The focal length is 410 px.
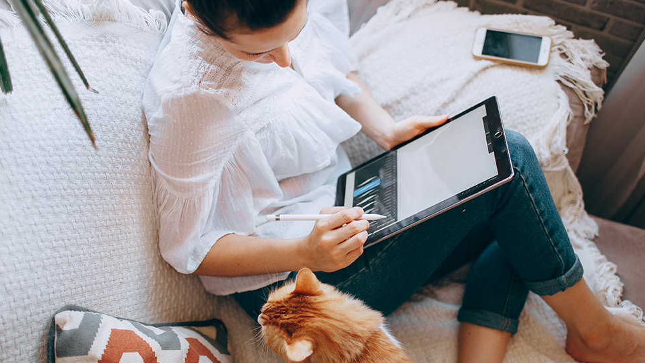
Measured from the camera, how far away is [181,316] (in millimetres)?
866

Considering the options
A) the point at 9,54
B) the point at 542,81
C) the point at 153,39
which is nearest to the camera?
the point at 9,54

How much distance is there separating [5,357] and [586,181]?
5.27ft

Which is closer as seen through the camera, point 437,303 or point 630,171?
point 437,303

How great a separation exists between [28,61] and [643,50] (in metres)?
1.44

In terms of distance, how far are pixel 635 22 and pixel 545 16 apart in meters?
0.25

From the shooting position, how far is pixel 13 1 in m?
0.44

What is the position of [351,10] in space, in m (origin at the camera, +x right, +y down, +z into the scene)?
(0.10, -0.55, 1.31)

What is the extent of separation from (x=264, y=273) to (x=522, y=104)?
0.78 m

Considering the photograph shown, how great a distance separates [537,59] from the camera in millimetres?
1110

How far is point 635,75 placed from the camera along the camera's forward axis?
1.10 meters

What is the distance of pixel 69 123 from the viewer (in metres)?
0.73

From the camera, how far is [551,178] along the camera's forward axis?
3.58ft

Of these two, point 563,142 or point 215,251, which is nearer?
point 215,251

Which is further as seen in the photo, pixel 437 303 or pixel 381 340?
pixel 437 303

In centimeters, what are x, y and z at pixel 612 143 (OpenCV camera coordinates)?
(90, -12, 124)

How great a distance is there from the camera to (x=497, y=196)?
822 millimetres

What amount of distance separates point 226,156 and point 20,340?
1.38 ft

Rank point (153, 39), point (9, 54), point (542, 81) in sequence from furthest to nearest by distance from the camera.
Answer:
point (542, 81) → point (153, 39) → point (9, 54)

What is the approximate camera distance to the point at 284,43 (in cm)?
66

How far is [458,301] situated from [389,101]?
1.87ft

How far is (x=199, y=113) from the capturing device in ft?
2.35

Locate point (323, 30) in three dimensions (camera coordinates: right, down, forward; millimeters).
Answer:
(3, -400, 1078)
